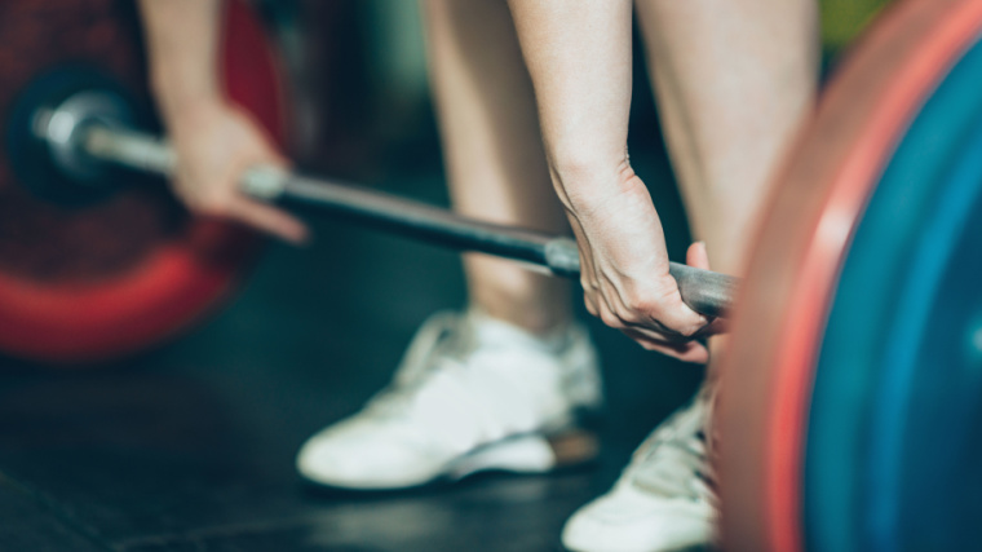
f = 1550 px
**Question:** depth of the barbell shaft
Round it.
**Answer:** Approximately 2.0 meters

